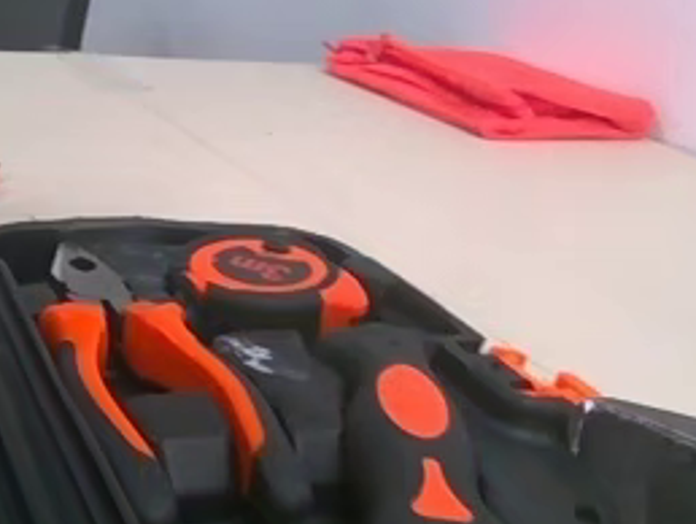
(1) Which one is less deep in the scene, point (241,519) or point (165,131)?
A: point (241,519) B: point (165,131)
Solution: A
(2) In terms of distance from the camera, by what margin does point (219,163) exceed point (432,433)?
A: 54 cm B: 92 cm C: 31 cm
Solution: C
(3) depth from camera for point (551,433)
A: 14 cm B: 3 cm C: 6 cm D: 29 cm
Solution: D
